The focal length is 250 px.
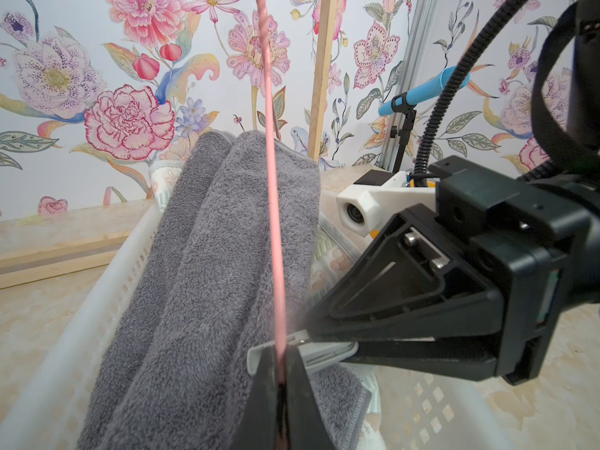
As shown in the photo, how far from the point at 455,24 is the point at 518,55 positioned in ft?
0.586

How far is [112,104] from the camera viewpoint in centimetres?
43.8

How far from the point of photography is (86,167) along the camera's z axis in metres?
0.456

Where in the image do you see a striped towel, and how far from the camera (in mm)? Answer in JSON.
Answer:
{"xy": [331, 253], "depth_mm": 271}

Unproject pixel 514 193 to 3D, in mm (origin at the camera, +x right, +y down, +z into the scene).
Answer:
(83, -12, 104)

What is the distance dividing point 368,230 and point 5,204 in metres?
0.620

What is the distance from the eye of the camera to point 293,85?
61.8 centimetres

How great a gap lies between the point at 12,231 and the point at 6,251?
61 millimetres

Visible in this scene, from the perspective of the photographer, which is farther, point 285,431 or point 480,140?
point 480,140

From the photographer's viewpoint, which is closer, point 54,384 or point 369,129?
point 54,384

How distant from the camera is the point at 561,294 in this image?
0.336ft

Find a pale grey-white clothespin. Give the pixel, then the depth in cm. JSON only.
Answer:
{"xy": [318, 353], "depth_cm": 12.5}

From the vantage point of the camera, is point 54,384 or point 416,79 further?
point 416,79

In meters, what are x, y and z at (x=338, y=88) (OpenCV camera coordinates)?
(0.103, -0.351, 0.693)

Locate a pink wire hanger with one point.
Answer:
(273,195)

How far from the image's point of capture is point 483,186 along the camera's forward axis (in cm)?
11.3

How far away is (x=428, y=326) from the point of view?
0.108m

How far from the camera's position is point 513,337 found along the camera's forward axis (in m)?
0.108

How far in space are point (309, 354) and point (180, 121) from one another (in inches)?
21.10

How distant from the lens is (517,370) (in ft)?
0.437
